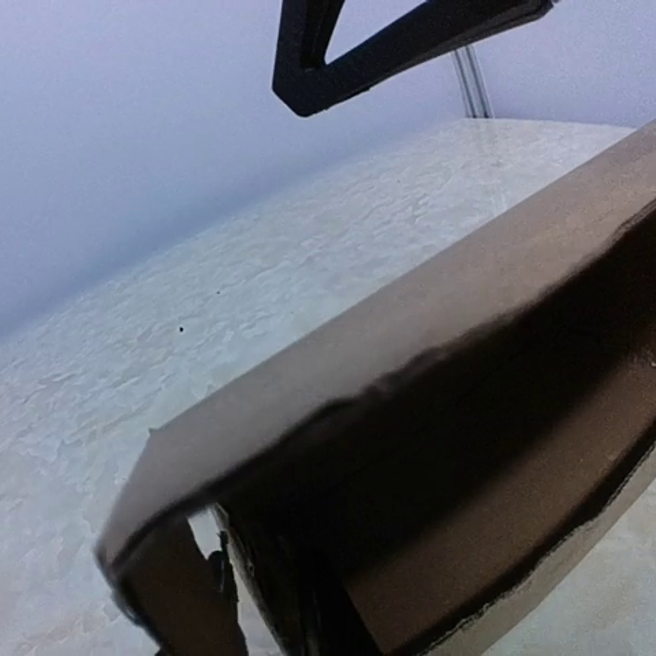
How far is the brown cardboard box at (406, 474) from the end effector fingertips?
=> 9.9cm.
